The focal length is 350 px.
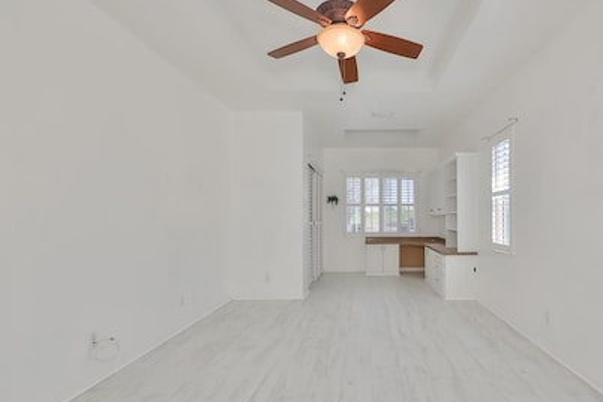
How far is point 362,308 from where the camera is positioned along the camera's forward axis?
4.43m

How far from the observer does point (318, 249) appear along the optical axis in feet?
22.2

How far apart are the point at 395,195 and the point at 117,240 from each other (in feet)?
18.0

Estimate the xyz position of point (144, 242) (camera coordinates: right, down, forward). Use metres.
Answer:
(-1.30, 0.38, 3.43)

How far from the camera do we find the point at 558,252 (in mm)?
2440

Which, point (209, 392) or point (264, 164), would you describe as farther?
point (264, 164)

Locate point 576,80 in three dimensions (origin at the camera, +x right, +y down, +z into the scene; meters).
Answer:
(2.03, -0.89, 2.24)

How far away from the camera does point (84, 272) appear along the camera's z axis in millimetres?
2778

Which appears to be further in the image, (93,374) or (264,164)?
(264,164)

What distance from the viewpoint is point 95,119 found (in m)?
2.93

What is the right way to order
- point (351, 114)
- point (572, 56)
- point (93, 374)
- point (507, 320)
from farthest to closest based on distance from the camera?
point (351, 114)
point (507, 320)
point (93, 374)
point (572, 56)

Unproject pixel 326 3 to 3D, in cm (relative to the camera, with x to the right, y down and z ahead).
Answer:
(19, -123, 225)

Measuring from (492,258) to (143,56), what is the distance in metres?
4.16

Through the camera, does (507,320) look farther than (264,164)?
No

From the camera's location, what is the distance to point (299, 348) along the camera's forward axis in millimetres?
3180

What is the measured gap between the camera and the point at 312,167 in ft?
19.9

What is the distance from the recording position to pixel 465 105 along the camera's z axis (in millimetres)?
4433

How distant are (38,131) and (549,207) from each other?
144 inches

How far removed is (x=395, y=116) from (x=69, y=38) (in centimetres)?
367

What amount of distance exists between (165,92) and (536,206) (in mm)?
3679

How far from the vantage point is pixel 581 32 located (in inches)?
86.2

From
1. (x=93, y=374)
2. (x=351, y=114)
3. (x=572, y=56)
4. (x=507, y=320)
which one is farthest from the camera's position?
(x=351, y=114)

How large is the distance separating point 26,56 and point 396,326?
359 centimetres
